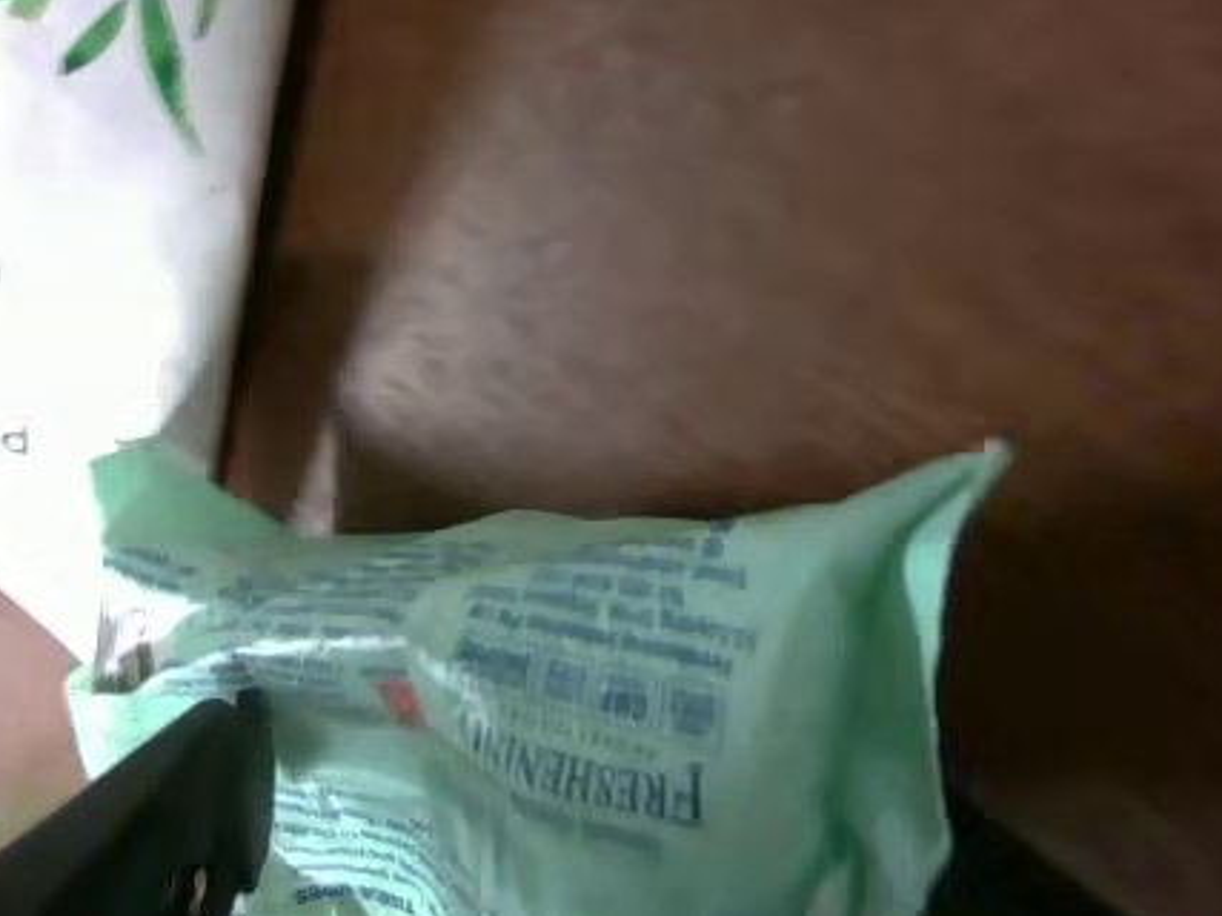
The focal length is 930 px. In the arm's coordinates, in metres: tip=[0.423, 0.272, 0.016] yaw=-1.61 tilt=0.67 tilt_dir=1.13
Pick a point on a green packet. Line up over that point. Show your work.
Green packet: at (556, 705)
Where the gripper would land: (516, 755)
Gap right in the image ≈ 0.011 m
Gap up in the image ≈ 0.012 m
Image right, in the arm's axes = (cos(yaw), sin(yaw)) = (cos(-1.61), sin(-1.61)) = (-0.039, -0.999)
Image up, in the arm's axes = (-sin(yaw), cos(yaw)) = (0.999, -0.039)
Move = gap right × image right + gap up × image up = 0.011 × (-0.039, -0.999) + 0.012 × (0.999, -0.039) = (0.012, -0.011) m
Goal = tip + move = (0.423, 0.272) + (0.012, -0.011) = (0.435, 0.261) m
Distance to move = √(0.012² + (-0.011)²) = 0.016 m
Already lined up (within 0.02 m)? 0.016 < 0.02, so yes
